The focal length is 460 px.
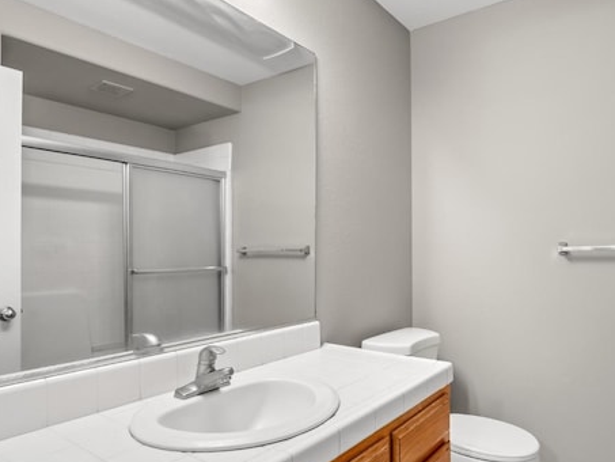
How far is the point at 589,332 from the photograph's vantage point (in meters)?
1.89

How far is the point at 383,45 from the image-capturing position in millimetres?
2270

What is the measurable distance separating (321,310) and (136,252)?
0.81 metres

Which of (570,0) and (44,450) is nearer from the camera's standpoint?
(44,450)

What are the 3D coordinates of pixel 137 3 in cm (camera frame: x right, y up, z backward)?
(-46, 62, -131)

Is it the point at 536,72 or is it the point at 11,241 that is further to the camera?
the point at 536,72

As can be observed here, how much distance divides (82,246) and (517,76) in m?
1.98

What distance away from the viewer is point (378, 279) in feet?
7.10

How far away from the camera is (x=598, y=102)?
190 centimetres

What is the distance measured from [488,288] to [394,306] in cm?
47

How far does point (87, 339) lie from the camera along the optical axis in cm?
114

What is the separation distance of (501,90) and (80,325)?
202 cm

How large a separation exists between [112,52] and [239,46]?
1.55 ft

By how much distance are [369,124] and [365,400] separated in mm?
1377

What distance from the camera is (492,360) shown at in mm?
2157

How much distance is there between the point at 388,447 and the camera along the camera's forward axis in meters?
1.13

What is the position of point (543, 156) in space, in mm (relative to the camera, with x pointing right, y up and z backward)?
(1087, 340, -2035)

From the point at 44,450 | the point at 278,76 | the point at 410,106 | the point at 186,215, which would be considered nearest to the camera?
the point at 44,450

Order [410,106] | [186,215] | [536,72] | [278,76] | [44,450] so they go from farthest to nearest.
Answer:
[410,106] > [536,72] > [278,76] > [186,215] > [44,450]

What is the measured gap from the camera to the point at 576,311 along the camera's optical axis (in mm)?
1927

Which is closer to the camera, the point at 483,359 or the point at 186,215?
the point at 186,215

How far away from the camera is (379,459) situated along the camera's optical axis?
1090 millimetres

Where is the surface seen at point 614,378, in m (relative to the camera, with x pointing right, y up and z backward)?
(1.30, -0.62, -1.83)
